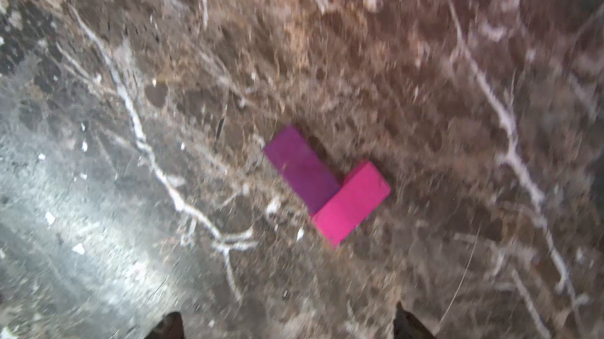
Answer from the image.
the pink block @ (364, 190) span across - 29 mm
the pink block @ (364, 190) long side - 61 mm
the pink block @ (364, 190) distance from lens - 210 mm
